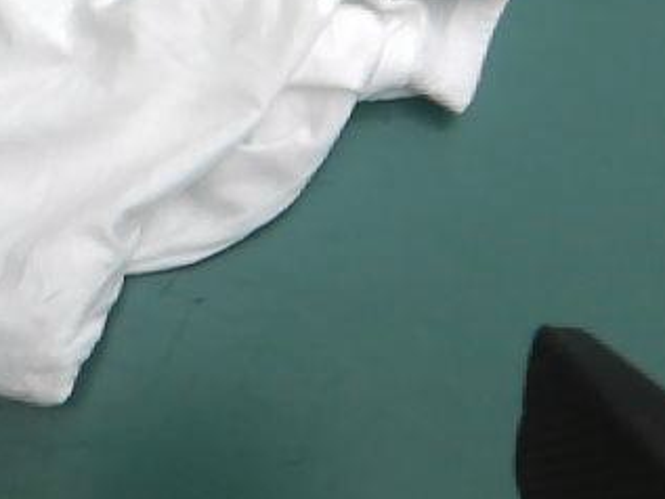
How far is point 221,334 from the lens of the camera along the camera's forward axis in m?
0.40

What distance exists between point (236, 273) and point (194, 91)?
2.96 inches

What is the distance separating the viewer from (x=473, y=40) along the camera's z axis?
431mm

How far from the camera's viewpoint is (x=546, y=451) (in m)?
0.12

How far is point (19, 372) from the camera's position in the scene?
14.89 inches

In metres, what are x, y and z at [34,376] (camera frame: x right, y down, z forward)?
(-0.109, 0.047, 0.379)

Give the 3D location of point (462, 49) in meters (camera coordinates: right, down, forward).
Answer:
(0.054, -0.083, 0.429)

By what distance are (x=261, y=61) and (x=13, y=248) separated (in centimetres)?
12.2

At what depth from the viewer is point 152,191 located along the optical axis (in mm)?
401

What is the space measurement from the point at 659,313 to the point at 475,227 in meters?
0.08

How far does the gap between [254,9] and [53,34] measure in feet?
0.27

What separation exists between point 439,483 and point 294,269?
0.09 meters

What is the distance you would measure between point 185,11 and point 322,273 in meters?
0.12

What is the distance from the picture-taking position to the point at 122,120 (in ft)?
1.34

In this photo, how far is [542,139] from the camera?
0.44 metres

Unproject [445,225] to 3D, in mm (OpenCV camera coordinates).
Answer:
(45, -10, 424)

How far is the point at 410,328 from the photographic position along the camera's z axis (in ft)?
1.36

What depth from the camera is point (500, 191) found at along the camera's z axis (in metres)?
0.43
